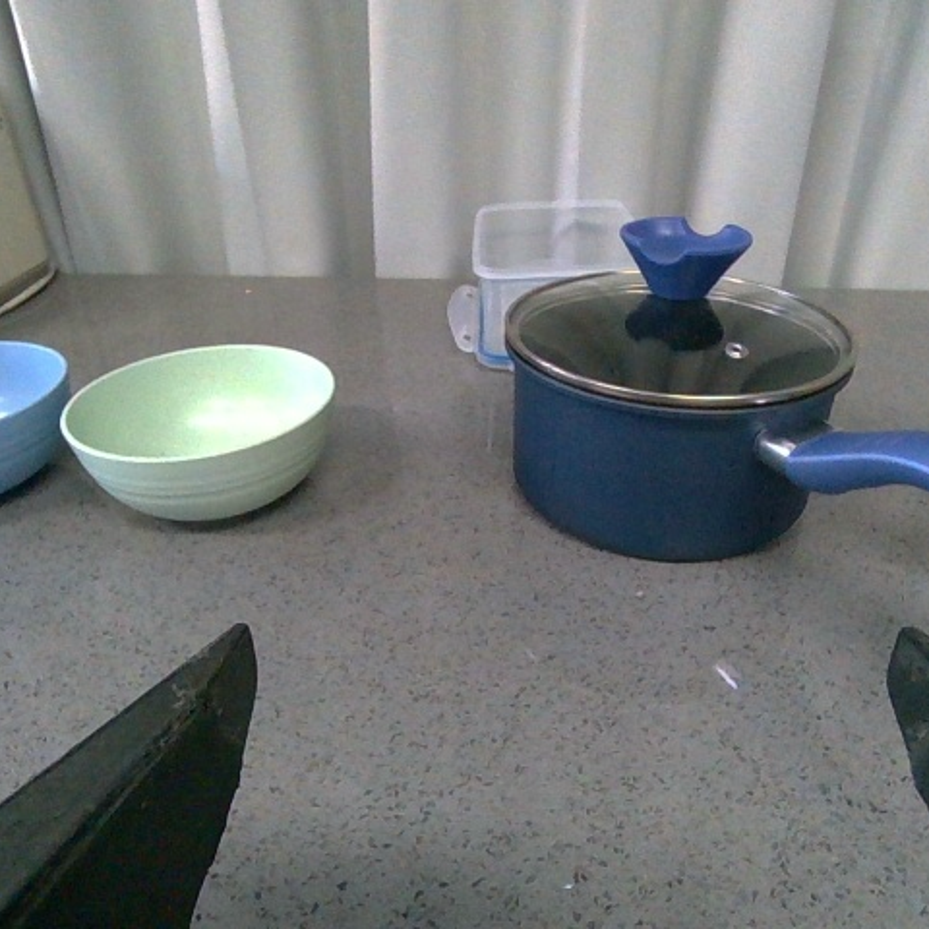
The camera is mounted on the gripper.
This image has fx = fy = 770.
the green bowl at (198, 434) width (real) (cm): 12.4
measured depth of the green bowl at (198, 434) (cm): 44.4
